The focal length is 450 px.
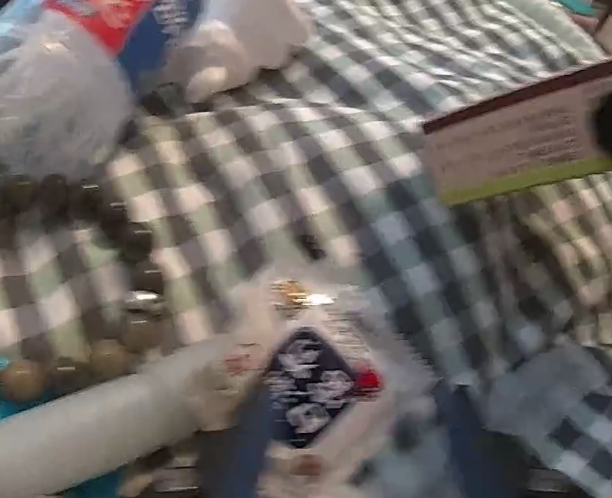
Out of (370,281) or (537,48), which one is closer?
(370,281)

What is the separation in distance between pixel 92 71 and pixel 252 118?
66mm

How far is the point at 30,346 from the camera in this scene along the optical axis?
0.099 meters

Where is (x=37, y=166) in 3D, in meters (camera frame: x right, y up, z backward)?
(-0.082, 0.026, -0.120)

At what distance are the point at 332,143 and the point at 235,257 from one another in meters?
0.055

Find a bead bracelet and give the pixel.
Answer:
[37,284]

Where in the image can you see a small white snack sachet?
[317,387]

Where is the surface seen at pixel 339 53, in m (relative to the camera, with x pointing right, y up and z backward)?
(0.013, 0.090, -0.196)

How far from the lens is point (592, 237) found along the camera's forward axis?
17.0cm

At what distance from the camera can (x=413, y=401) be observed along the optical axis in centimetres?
13.2

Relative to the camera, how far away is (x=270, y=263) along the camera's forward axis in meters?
0.132

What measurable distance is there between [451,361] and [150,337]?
0.303ft

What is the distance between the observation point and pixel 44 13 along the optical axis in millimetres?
100

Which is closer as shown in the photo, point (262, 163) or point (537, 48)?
point (262, 163)

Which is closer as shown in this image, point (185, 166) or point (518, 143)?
point (518, 143)

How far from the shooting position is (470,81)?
19.1 centimetres

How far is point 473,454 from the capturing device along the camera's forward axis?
8.1 centimetres

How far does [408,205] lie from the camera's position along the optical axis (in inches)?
5.79

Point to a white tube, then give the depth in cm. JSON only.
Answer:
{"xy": [30, 439], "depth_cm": 8.0}

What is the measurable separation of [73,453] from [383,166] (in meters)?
0.128
